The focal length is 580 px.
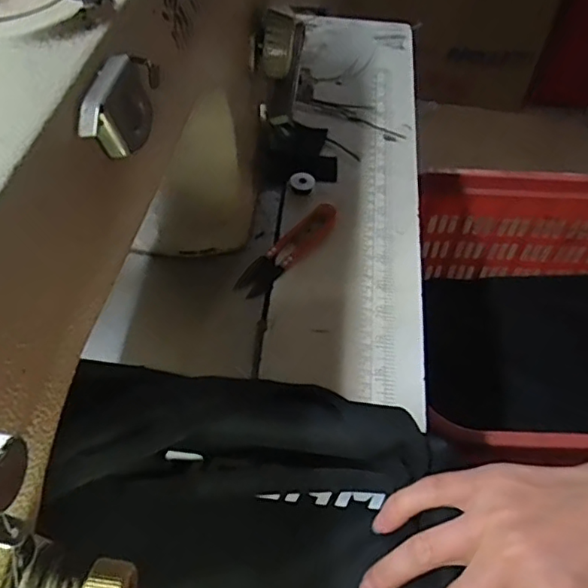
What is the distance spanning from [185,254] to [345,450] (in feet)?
0.660

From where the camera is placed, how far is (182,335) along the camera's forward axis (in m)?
0.388

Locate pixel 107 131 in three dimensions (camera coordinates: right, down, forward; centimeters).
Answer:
(-5.7, -5.0, 17.7)

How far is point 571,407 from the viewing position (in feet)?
2.774

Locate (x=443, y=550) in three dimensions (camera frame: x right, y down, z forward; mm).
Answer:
(69, 118, 265)

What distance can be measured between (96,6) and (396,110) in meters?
0.396

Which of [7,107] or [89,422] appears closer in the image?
[7,107]

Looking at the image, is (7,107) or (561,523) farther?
(561,523)

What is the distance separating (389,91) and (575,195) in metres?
0.404

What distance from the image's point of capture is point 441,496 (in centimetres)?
27.9

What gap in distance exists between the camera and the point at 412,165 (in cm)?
49.9

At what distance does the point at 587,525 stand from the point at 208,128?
273 mm

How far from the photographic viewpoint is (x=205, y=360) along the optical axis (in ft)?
1.243

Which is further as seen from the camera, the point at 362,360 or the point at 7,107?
the point at 362,360

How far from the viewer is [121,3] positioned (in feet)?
0.650

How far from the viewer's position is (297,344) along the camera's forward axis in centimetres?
39.1

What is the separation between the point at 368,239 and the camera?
1.486 ft

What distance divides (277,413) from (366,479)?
58 millimetres

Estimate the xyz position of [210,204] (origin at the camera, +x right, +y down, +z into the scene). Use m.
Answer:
(-0.055, -0.059, 0.379)

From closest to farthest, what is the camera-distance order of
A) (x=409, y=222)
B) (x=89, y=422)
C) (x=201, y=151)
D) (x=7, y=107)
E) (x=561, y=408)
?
(x=7, y=107) < (x=89, y=422) < (x=201, y=151) < (x=409, y=222) < (x=561, y=408)

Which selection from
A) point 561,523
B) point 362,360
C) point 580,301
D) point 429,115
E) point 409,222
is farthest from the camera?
point 429,115

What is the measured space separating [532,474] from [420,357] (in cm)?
12.2

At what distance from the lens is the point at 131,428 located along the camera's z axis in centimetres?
28.5
